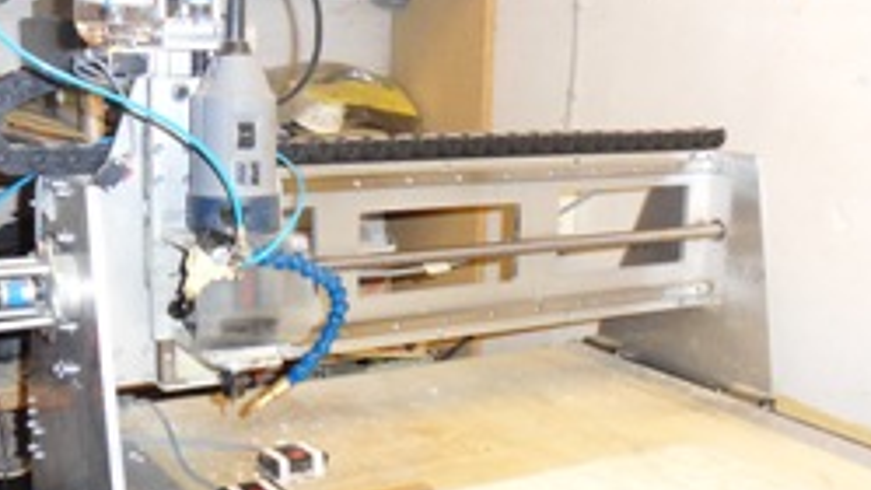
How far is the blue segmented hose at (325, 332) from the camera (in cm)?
94.2
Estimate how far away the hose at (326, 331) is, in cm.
94.2
